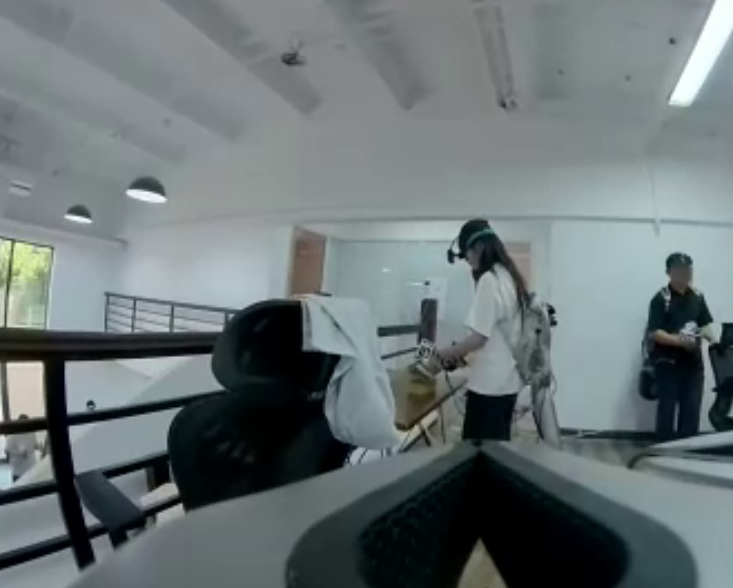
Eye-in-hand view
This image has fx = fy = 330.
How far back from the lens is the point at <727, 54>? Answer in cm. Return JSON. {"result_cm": 123.2}
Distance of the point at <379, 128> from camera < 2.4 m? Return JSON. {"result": false}
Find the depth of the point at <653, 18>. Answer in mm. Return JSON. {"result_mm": 1421}
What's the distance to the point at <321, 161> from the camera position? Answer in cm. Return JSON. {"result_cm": 431.4}
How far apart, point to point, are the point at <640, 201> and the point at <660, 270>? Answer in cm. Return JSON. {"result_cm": 71.7}
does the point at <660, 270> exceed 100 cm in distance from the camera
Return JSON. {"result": true}
